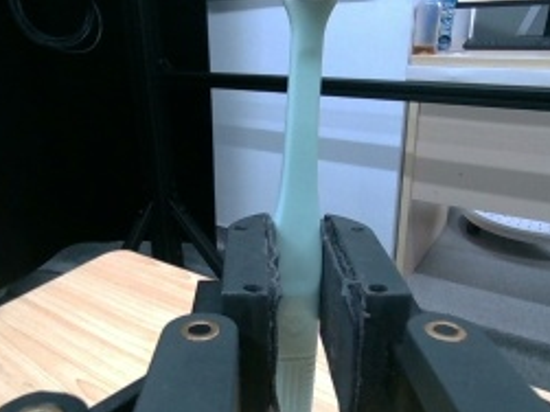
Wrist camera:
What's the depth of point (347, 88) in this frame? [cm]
Looks like 112.7 cm.
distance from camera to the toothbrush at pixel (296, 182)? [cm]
About 9.8 cm from the camera.
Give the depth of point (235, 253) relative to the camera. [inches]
Looks like 3.5 in.
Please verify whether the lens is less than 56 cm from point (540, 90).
no
